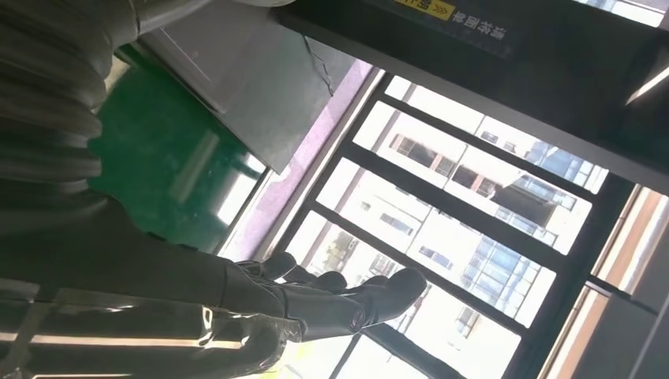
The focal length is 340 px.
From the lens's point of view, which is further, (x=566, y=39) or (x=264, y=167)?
(x=264, y=167)

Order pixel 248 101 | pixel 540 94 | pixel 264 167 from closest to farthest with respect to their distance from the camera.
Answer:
pixel 540 94, pixel 248 101, pixel 264 167

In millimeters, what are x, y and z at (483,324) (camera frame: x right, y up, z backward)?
(1055, -921, -2375)

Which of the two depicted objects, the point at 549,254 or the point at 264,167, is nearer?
the point at 264,167

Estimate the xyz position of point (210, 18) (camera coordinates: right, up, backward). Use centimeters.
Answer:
(-13.2, 18.8, -36.1)

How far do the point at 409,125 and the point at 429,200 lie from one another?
2.239ft

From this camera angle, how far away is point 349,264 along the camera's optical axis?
279.7 centimetres

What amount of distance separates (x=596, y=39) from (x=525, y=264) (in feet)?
8.12

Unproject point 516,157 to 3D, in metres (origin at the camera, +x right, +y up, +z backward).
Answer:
(1.439, 0.287, -2.655)

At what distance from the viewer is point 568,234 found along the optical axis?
95.00 inches

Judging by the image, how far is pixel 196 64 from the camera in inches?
14.80

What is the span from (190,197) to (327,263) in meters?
2.32

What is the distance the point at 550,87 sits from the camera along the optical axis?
0.35m

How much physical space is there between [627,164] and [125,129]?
54.4cm

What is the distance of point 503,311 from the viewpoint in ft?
7.87

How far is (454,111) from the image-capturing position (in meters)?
2.87

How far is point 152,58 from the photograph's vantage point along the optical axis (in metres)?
0.37

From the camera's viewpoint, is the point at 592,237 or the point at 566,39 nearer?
the point at 566,39

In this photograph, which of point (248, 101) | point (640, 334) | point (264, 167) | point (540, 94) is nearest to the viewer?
point (540, 94)

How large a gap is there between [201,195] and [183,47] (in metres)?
0.32

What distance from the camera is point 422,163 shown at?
2.85 meters

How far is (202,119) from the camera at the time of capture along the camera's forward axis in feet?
1.68

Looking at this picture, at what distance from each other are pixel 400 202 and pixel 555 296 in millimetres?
1272
